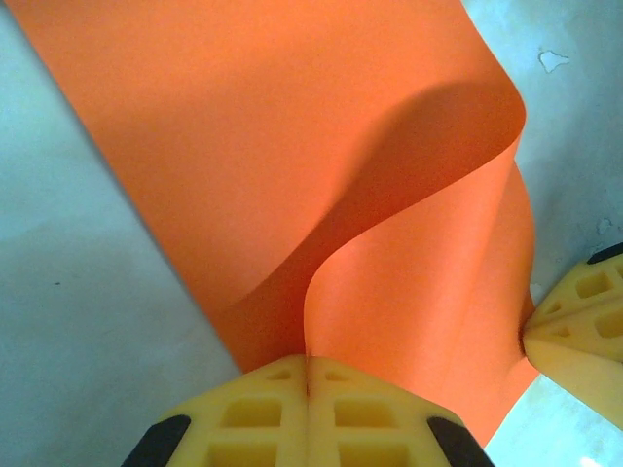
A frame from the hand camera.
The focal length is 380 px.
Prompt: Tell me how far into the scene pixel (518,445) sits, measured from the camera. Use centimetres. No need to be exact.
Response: 15 centimetres.

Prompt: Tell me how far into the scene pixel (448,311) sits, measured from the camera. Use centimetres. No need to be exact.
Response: 10 centimetres.

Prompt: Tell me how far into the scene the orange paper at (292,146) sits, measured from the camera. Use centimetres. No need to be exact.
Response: 9 centimetres.

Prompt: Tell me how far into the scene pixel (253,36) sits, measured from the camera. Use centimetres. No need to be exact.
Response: 8 centimetres.

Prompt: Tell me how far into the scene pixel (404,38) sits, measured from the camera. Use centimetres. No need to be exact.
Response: 10 centimetres.

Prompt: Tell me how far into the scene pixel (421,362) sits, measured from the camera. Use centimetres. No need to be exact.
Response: 10 centimetres.

